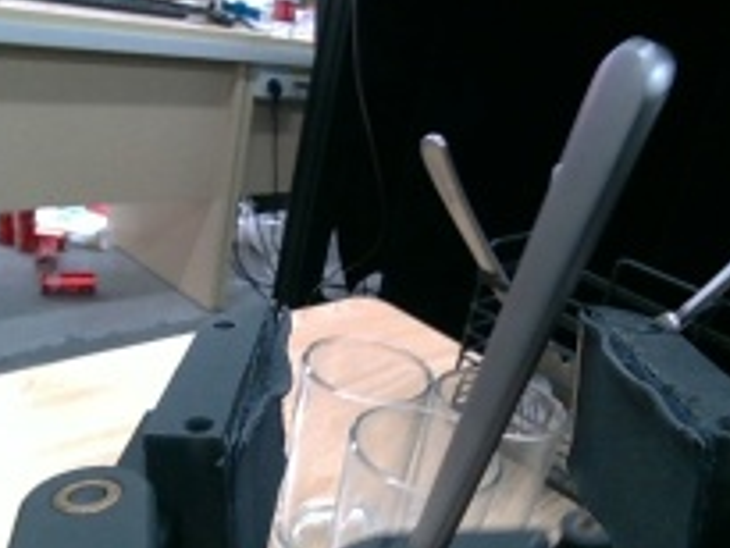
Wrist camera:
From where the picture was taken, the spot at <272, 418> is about 9cm away.
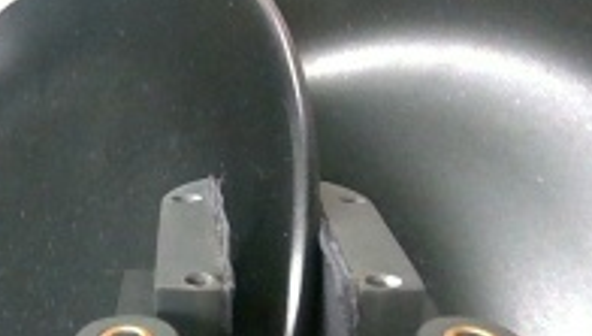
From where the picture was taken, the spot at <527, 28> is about 15cm away.
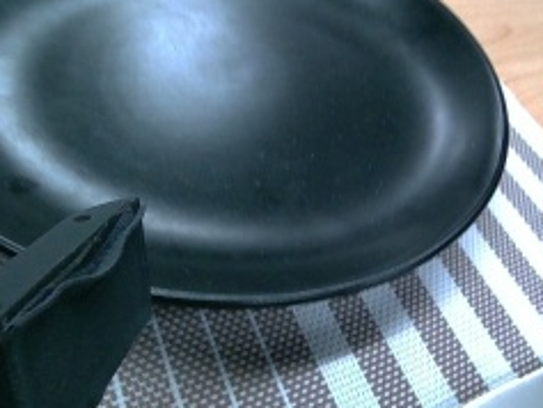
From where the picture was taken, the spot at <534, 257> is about 18cm away.
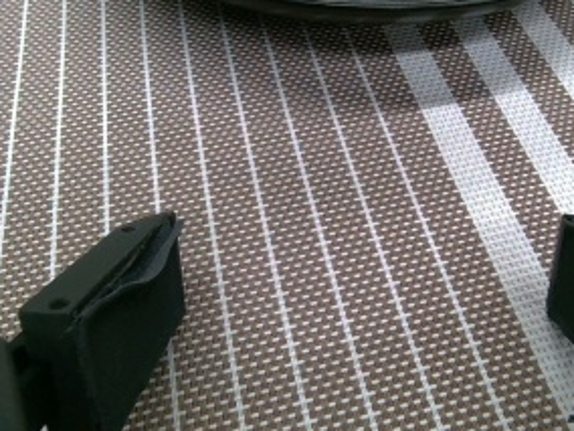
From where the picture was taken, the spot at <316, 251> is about 11cm away.
